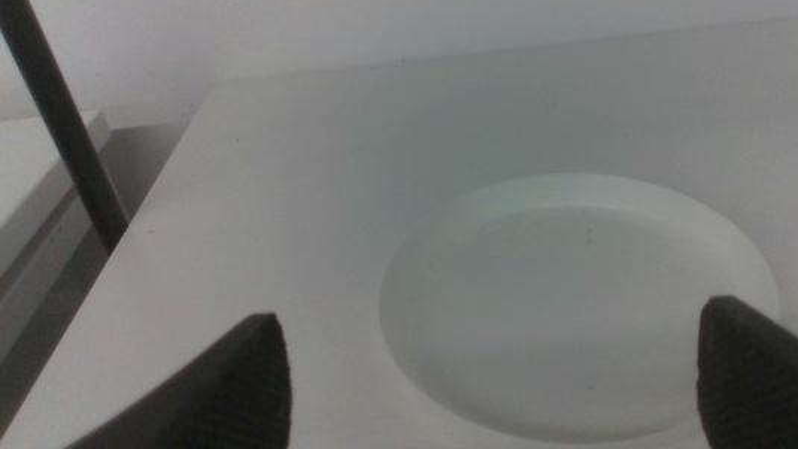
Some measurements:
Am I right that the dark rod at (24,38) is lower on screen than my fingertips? No.
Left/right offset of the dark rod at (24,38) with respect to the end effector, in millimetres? Maybe 247 millimetres left.
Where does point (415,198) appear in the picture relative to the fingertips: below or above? In the picture, point (415,198) is above the fingertips.
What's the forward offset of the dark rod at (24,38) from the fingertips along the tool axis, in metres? 0.27 metres forward.
